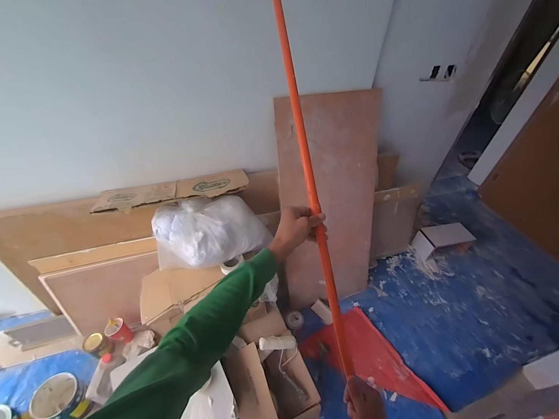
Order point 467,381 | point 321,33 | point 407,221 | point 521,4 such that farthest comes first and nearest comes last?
point 407,221 → point 467,381 → point 521,4 → point 321,33

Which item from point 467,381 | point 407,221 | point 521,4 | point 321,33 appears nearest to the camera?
point 321,33

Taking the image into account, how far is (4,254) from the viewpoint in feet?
3.77

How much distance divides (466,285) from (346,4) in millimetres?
1946

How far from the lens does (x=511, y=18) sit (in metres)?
1.24

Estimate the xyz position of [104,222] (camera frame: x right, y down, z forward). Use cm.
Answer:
(-85.5, 6.6, 123.4)

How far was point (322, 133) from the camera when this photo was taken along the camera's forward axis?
1254 millimetres

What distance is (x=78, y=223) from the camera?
117.8 cm

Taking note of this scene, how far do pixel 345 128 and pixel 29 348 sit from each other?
7.034 feet

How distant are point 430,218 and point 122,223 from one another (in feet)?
8.04

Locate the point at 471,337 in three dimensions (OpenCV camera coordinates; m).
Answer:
(1.196, 0.800, 1.578)

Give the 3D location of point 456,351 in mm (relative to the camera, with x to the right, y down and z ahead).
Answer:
(1054, 848, 1508)

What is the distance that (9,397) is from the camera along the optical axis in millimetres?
1269

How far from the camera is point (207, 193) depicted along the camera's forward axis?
1102 mm

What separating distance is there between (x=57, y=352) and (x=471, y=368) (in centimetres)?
238.7

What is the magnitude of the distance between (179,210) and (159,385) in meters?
0.93

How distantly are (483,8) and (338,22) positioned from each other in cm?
77.1

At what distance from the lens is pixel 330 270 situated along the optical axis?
0.52 m

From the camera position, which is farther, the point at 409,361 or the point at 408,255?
the point at 408,255

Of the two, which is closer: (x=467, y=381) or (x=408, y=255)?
(x=467, y=381)

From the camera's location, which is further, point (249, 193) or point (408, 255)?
point (408, 255)

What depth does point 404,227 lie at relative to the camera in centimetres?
187.7

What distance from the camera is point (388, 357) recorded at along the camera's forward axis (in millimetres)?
1481
